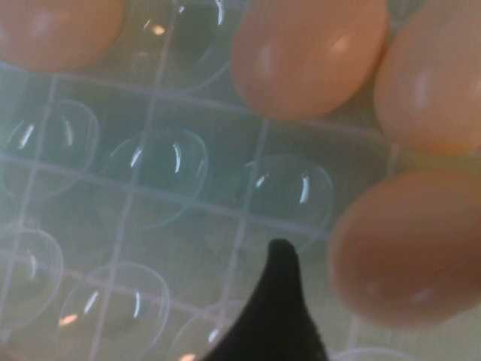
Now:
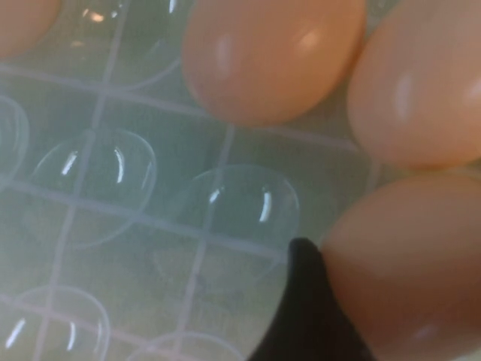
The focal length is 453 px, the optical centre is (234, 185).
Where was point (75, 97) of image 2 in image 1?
[138, 100]
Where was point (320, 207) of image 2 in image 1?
[353, 190]
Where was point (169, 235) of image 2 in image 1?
[220, 217]
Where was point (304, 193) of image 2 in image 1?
[339, 178]
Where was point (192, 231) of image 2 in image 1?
[239, 213]
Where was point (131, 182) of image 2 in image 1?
[187, 172]
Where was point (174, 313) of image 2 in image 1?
[225, 285]
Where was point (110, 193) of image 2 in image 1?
[168, 182]
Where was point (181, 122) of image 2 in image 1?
[229, 119]
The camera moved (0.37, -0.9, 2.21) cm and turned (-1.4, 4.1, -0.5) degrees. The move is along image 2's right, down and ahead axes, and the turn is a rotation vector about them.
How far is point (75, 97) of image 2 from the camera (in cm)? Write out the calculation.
Match in image 1: (138, 100)
Lens distortion: small
With the camera's turn undone = (138, 100) rotated by (1.4, -4.1, 0.5) degrees = (104, 86)
Shift in x = 104 - 75 = 29 px
Pixels from centre = 104 - 234 = -130 px
Depth = (focal length * move right - pixels from centre * move ahead) / shift = (453 * 0.37 - (-130) * 2.21) / 29 = (167.61 - (-287.3)) / 29 = 454.91 / 29 = 15.7 cm
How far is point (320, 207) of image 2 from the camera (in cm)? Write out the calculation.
Match in image 1: (353, 190)
Lens distortion: small
With the camera's turn undone = (353, 190) rotated by (1.4, -4.1, 0.5) degrees = (319, 180)
Shift in y = 180 - 207 = -27 px
Pixels from centre = 180 - 185 = -5 px
Depth = (focal length * move down - pixels from centre * move ahead) / shift = (453 * (-0.9) - (-5) * 2.21) / (-27) = (-407.7 - (-11.05)) / (-27) = -396.65 / (-27) = 14.7 cm
